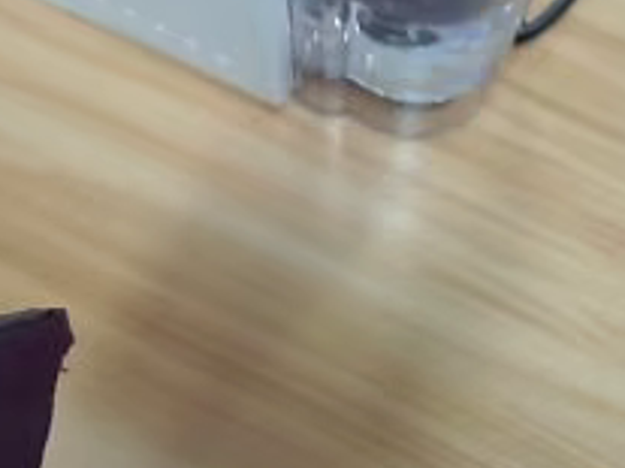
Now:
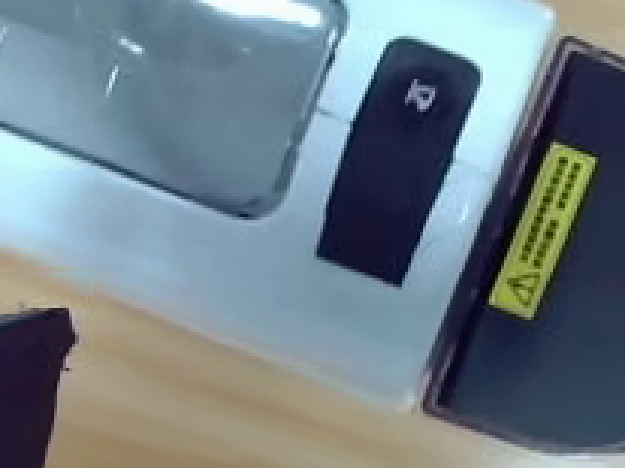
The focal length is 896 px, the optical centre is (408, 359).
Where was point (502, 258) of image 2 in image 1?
out of view
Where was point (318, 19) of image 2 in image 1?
out of view
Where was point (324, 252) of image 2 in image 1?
out of view
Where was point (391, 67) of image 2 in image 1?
out of view
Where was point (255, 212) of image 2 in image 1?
out of view
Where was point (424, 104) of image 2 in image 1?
out of view
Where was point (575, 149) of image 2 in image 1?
out of view
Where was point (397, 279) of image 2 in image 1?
out of view
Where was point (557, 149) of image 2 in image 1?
out of view
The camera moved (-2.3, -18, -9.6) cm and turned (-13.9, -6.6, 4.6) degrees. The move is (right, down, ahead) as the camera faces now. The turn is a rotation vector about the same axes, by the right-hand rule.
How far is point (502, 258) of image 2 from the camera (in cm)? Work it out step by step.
Same point in image 1: out of view, so can't triangulate
Estimated depth ≈ 23.2 cm
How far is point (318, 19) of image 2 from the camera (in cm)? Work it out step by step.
Same point in image 1: out of view, so can't triangulate
Estimated depth ≈ 18.2 cm
